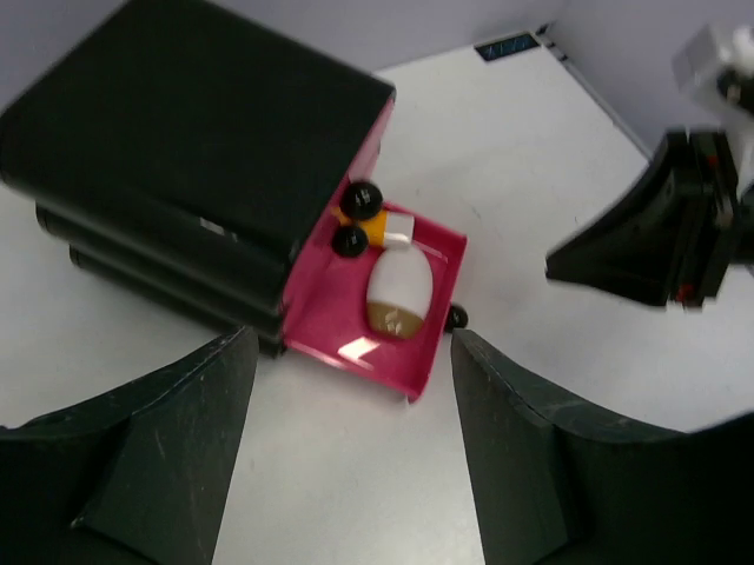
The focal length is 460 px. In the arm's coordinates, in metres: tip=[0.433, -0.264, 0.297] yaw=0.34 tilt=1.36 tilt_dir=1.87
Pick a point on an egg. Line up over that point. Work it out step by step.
Egg: at (398, 294)
Going straight down, the gripper lands at: (300, 452)
Gap right in the picture ≈ 0.078 m
Gap up in the picture ≈ 0.136 m
Picture right, in the arm's axes = (cos(yaw), sin(yaw)) = (cos(0.34), sin(0.34)) = (0.943, 0.333)
Picture up, in the arm's axes = (-sin(yaw), cos(yaw)) = (-0.333, 0.943)
Move = gap right * picture right + gap up * picture up = 0.078 * (0.943, 0.333) + 0.136 * (-0.333, 0.943) = (0.028, 0.154) m
Goal = tip + move = (0.433, -0.264) + (0.028, 0.154) = (0.461, -0.110) m
Distance to move = sqrt(0.028^2 + 0.154^2) = 0.157 m
Lined up already (within 0.02 m)? 0.157 >= 0.02, so no
